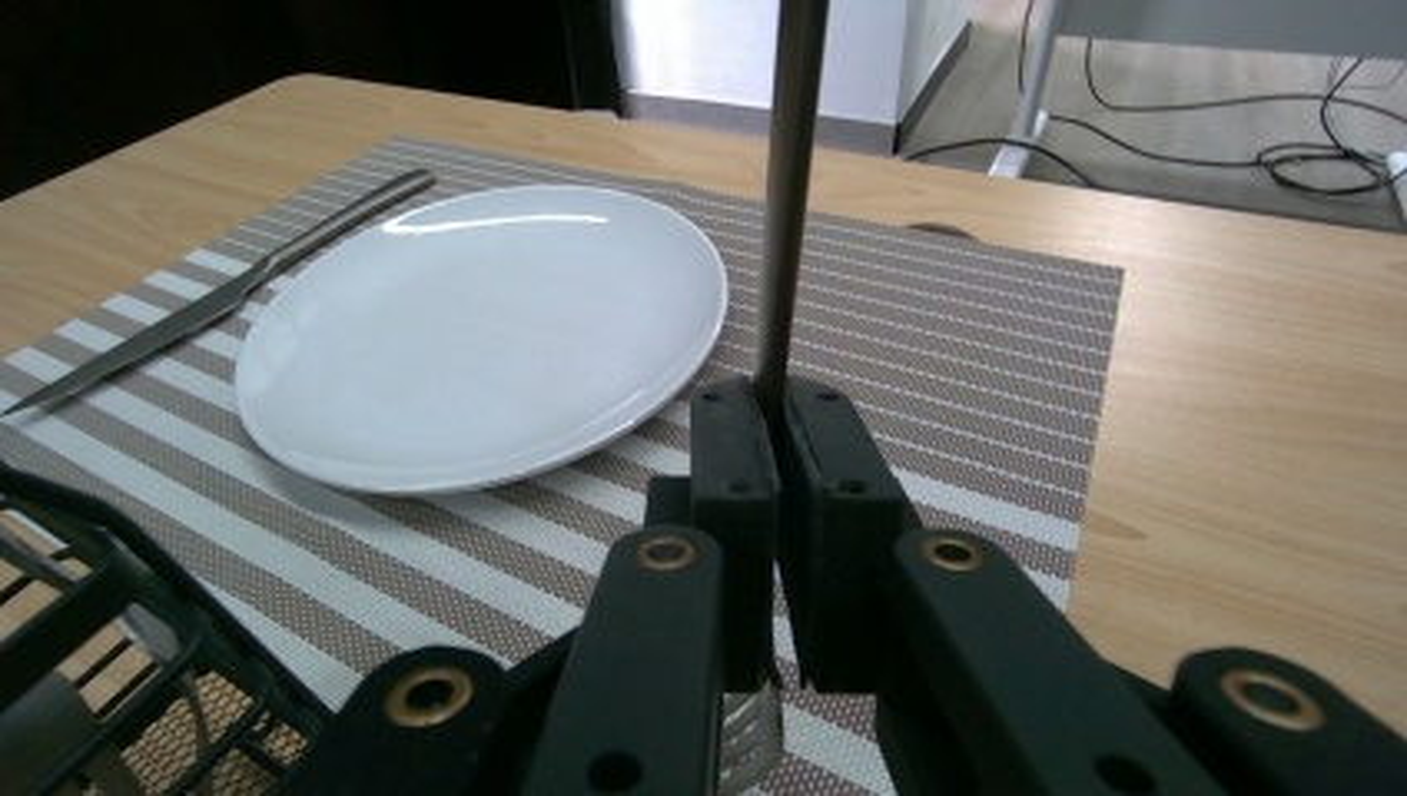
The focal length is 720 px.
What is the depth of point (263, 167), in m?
0.464
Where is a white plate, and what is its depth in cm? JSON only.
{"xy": [479, 333], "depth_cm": 31.1}
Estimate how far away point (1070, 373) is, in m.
0.270
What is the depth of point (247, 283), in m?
0.353
